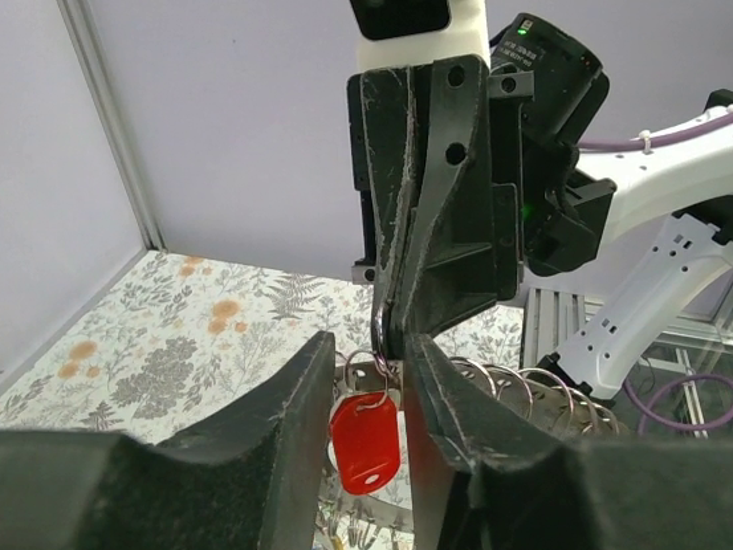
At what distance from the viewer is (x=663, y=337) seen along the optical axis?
2.572ft

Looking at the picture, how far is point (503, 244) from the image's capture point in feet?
0.709

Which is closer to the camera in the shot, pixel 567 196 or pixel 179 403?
pixel 567 196

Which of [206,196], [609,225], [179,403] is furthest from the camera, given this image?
[206,196]

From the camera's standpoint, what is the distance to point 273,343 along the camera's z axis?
0.793 m

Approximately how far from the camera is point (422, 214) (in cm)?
17.8

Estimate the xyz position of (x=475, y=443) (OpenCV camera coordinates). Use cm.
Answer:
(1.5, 2.4, 7.2)

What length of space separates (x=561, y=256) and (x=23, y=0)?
2.635ft

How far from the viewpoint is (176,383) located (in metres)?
0.738

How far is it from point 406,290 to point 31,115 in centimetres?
81.1

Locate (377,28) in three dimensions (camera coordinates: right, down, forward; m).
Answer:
(0.005, -0.107, 0.223)

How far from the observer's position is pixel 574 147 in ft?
0.983

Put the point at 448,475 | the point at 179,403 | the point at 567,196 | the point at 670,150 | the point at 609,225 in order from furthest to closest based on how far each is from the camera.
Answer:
the point at 179,403, the point at 670,150, the point at 609,225, the point at 567,196, the point at 448,475

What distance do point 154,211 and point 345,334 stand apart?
481mm

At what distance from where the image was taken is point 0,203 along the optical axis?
2.390 feet

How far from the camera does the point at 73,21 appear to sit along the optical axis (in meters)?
0.785

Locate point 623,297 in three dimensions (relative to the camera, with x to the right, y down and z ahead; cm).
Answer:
(25.6, 2.2, 50.4)

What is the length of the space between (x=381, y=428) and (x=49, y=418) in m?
0.706

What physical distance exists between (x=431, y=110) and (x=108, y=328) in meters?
0.789

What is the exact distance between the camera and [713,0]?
1.840ft

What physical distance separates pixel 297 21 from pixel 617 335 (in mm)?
572

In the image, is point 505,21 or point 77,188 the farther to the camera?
point 77,188
